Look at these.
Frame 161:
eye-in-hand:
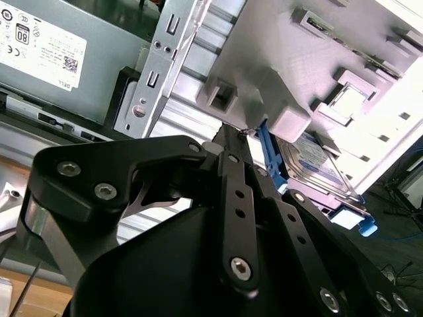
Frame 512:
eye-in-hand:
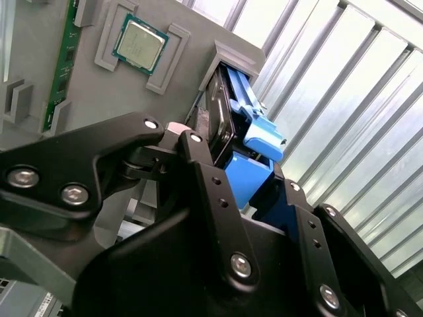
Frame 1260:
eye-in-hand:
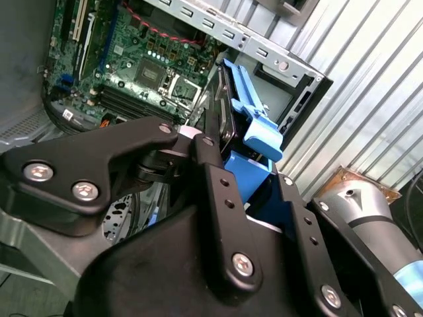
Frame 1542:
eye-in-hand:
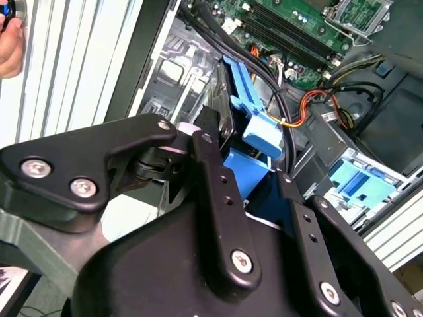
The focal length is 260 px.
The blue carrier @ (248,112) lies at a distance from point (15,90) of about 46 centimeters.
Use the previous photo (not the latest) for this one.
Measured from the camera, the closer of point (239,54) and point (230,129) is point (230,129).
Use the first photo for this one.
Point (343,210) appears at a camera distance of 25 centimeters.
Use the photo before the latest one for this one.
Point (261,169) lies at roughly 13 centimeters from the camera.
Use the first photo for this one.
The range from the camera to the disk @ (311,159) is 29 centimeters.
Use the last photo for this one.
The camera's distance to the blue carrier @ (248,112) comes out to 14 centimeters.
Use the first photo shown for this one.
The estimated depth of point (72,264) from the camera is 7 centimeters.
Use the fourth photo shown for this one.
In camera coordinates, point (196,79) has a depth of 41 centimeters.
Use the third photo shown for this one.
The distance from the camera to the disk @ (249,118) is 15 centimeters.
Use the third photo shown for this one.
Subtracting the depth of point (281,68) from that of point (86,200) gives -20 centimeters.
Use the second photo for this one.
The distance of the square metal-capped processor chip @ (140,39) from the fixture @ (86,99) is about 9 centimeters.
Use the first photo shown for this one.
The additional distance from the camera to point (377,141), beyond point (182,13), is 23 centimeters.
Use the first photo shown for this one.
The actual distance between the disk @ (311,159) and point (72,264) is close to 27 centimeters.
